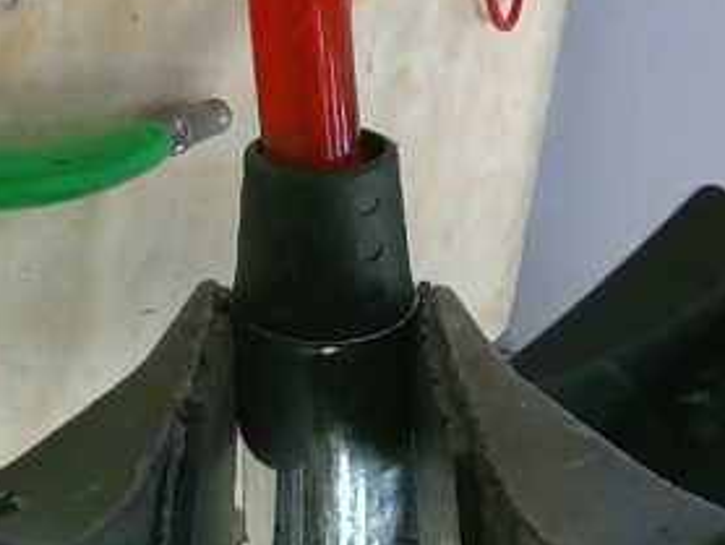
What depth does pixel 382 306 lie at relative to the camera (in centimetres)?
13.0

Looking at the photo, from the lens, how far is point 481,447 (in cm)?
9.0

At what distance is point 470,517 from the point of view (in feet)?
0.267

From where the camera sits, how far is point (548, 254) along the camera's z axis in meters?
0.764

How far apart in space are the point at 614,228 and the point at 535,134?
108mm

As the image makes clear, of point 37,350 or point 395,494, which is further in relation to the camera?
point 37,350

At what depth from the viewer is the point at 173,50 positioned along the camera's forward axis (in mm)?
245

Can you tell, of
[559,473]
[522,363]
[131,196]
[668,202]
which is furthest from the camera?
[668,202]

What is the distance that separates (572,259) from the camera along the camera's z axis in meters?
0.759

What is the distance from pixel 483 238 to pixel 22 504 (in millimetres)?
543

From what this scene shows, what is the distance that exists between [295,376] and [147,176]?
5.19 inches

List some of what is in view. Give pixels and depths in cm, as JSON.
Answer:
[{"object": "lock", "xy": [324, 452], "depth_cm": 13.5}]

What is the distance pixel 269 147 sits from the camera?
124 mm

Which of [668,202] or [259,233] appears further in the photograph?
[668,202]

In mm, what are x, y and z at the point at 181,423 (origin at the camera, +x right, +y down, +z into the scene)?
(-17, 14, 96)

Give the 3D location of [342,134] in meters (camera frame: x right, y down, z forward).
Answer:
(-0.002, -0.017, 0.123)

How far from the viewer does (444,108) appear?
0.471 meters

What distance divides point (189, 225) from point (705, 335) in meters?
0.133
